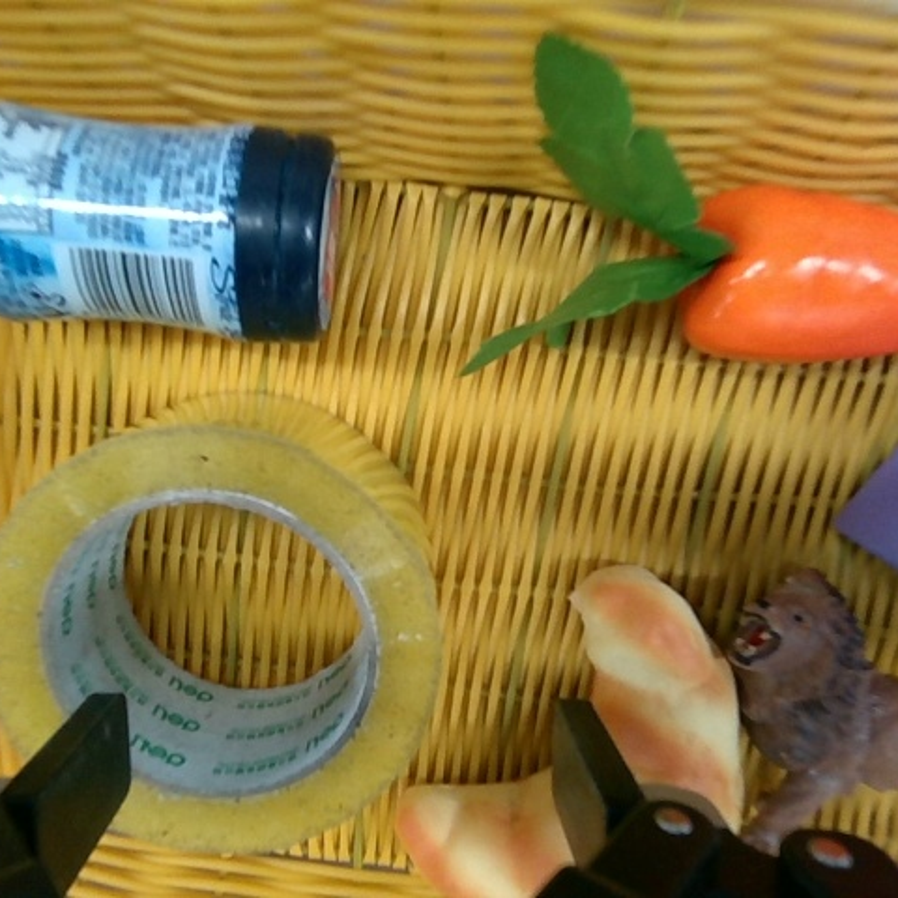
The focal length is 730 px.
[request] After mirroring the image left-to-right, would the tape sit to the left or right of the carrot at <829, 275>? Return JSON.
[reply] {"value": "right"}
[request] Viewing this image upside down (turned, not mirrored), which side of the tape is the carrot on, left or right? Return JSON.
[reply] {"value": "left"}
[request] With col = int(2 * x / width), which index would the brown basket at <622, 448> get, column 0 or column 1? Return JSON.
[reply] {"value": "column 1"}
